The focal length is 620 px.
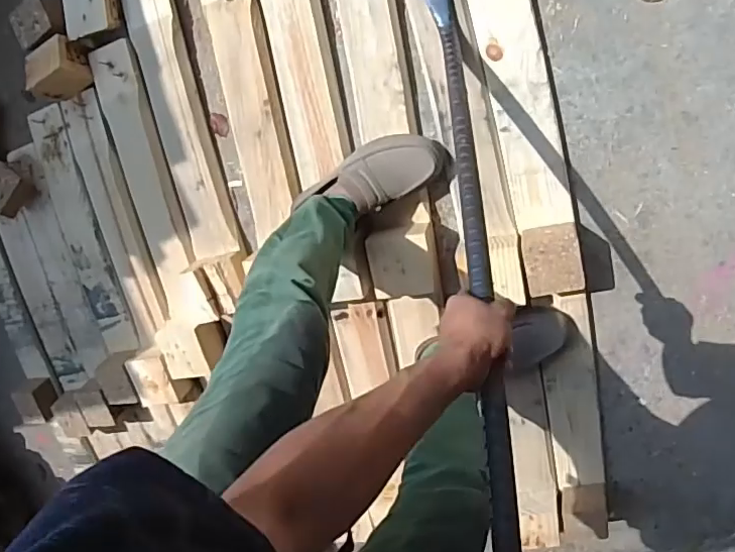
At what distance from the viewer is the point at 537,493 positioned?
1.18 m

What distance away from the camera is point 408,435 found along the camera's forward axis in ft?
1.57

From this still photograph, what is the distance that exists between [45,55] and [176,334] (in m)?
0.61

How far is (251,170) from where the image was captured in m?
1.08

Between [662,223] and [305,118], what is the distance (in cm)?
63.3

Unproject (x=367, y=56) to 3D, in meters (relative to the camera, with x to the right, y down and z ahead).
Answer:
(-0.002, -0.359, 0.974)

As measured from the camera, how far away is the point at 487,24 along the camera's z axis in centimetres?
91.5

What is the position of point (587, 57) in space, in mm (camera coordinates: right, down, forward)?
(350, -353, 909)

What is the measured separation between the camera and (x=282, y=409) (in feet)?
1.87

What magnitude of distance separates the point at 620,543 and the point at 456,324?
1025 millimetres

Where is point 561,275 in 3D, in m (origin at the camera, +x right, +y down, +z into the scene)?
(0.302, -0.001, 0.936)

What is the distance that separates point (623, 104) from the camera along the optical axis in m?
0.92

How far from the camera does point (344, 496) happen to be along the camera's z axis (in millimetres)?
417

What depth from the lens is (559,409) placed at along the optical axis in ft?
3.65

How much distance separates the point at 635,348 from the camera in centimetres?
105.2
